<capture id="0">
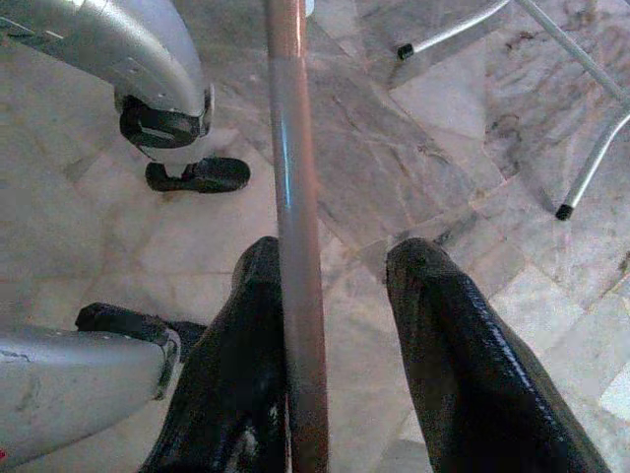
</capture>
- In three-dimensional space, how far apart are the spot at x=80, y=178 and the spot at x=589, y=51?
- 113.9 centimetres
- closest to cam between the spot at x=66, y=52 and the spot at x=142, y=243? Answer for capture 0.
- The spot at x=66, y=52
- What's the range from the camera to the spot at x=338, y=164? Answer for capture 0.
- 78.0 centimetres
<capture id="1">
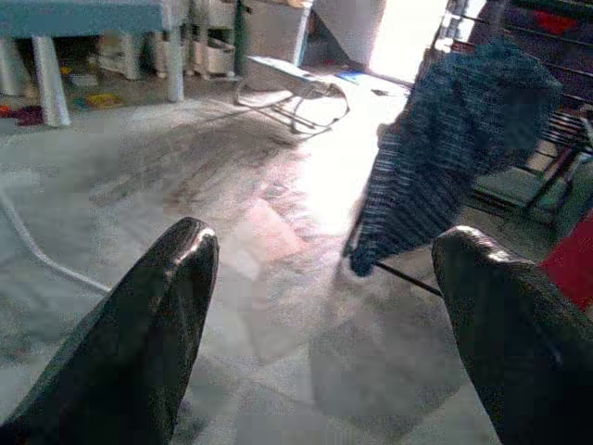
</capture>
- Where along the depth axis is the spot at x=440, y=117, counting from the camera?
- 54.0 centimetres
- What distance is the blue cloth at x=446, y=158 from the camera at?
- 56.1 centimetres
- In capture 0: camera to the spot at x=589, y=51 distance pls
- 93.6 centimetres
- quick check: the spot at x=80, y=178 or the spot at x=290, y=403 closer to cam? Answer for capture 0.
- The spot at x=290, y=403
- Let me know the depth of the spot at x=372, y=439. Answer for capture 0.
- 67.4 centimetres
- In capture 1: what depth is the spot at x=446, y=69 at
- 53.3 centimetres
